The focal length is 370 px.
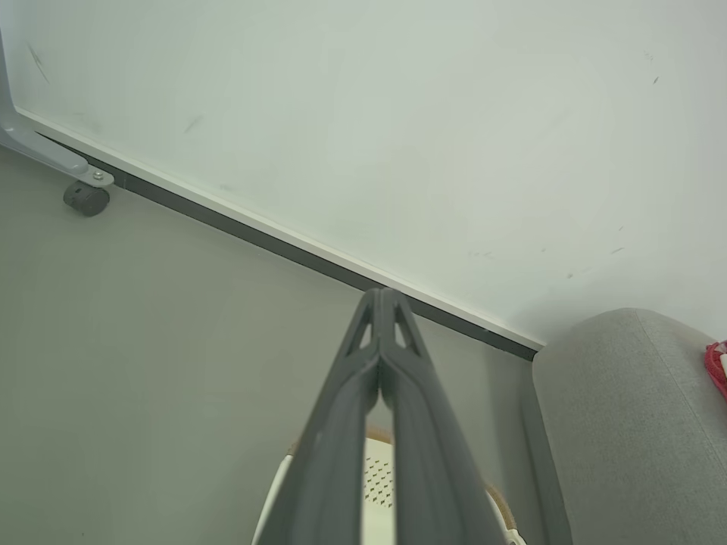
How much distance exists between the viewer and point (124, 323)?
532mm

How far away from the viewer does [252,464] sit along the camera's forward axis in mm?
480

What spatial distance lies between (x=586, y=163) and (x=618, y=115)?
0.260ft

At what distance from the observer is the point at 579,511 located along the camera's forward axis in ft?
1.573

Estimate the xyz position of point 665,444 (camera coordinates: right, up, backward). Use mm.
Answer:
(390, -222, -429)

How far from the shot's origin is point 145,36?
1.797 ft

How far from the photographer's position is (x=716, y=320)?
738 millimetres

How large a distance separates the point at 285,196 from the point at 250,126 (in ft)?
0.424

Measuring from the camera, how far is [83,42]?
55.8cm

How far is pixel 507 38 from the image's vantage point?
19.61 inches

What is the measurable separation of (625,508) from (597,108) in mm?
563

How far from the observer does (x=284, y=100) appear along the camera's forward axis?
58.2 centimetres

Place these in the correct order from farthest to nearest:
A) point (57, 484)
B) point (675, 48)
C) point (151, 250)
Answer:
point (151, 250), point (675, 48), point (57, 484)

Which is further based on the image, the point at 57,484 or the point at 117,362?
the point at 117,362

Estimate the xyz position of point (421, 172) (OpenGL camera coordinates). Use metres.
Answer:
(0.101, 0.170, -0.628)

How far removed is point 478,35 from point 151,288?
0.617 metres

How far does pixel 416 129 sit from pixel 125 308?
52.5 cm

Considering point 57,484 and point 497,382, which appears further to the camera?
point 497,382

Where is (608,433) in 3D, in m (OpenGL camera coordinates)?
(0.356, -0.233, -0.494)

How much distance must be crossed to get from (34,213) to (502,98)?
75.5cm

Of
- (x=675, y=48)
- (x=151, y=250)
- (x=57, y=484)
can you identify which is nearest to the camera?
(x=57, y=484)

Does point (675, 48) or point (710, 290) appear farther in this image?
point (710, 290)

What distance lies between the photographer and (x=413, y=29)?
0.506 m
